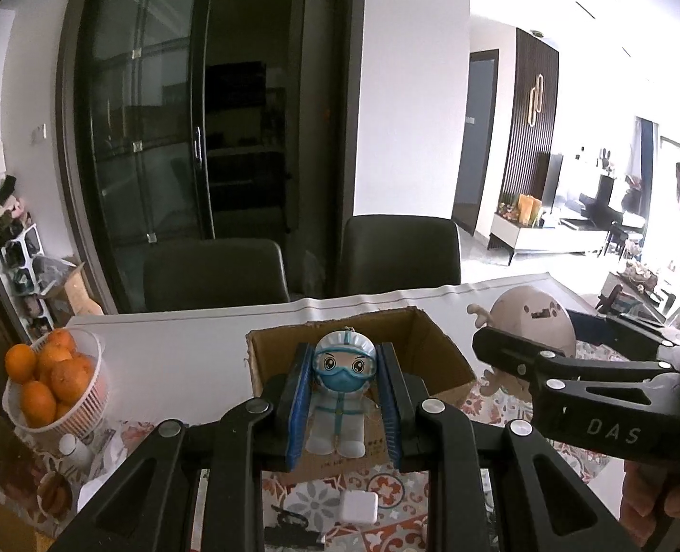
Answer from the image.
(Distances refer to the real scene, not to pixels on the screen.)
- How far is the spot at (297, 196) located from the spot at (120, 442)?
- ~148.0 cm
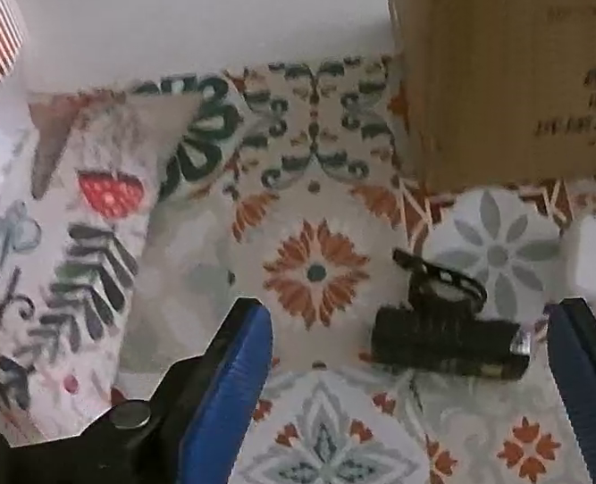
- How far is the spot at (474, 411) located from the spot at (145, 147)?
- ~21.3 cm
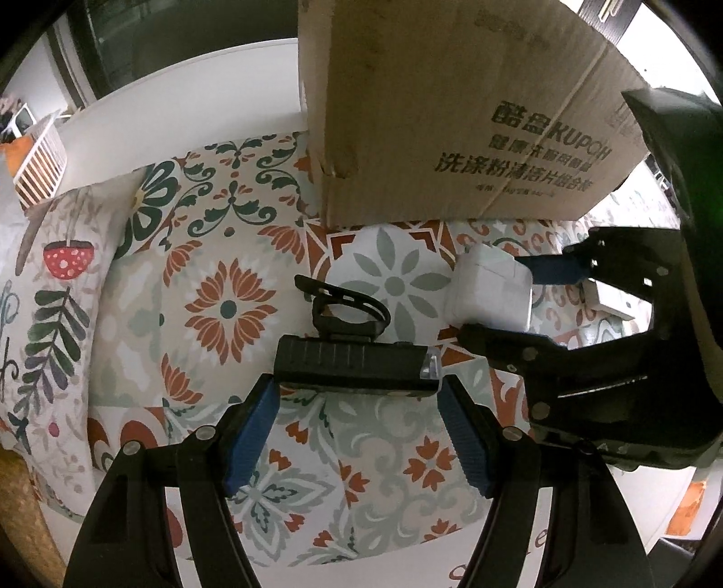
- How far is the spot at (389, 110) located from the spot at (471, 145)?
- ~4.5 cm
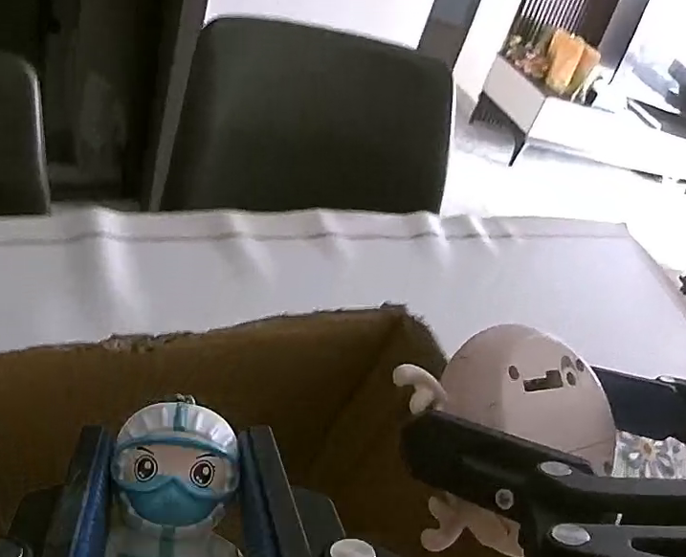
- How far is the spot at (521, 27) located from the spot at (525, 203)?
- ~88.4 cm
